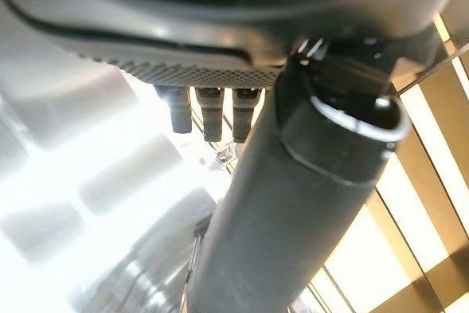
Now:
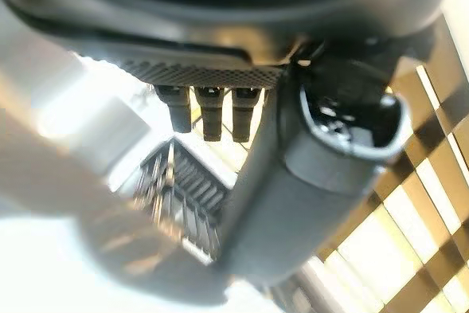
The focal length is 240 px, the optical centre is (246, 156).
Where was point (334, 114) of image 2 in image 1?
moved
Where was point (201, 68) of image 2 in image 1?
on the gripper
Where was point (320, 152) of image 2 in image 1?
moved
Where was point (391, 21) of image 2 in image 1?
on the gripper
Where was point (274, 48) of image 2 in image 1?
on the gripper
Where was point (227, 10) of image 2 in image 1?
on the gripper
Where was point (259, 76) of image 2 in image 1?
on the gripper
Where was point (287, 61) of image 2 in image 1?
on the gripper
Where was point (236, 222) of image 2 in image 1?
on the gripper
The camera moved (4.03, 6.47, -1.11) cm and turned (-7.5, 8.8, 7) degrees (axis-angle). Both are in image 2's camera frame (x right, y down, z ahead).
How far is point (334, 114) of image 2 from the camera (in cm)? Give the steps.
In image 1: it moved, so can't triangulate
Depth ≈ 5.2 cm
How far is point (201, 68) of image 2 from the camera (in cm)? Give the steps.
In image 1: it moves with the camera, so can't triangulate
Depth ≈ 6.6 cm
